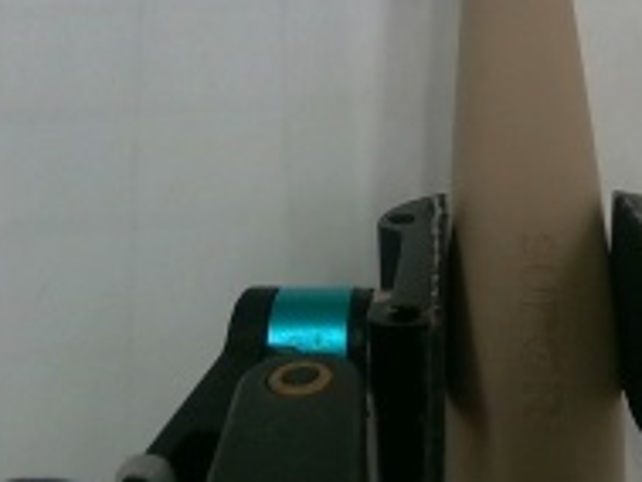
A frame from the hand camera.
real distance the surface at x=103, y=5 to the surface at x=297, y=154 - 1.8 inches.
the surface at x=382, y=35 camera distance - 5.1 inches.
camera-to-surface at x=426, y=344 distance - 2.7 inches.
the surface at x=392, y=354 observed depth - 2.8 inches.
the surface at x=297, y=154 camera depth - 4.8 inches.
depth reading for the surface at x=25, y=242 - 4.8 inches.
